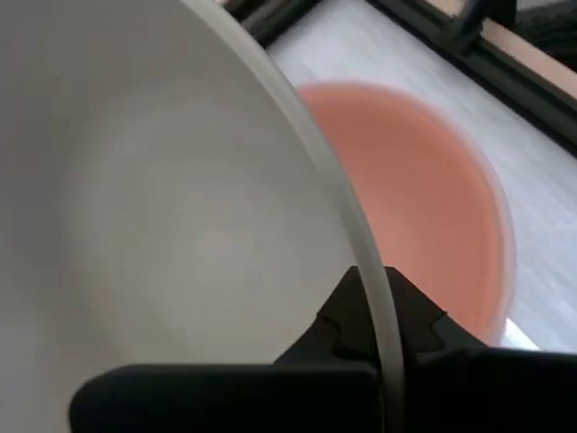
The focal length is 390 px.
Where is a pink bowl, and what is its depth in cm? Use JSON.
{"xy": [447, 206], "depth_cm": 22.3}
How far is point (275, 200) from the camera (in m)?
0.119
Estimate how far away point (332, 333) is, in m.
0.066
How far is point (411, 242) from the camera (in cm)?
24.1
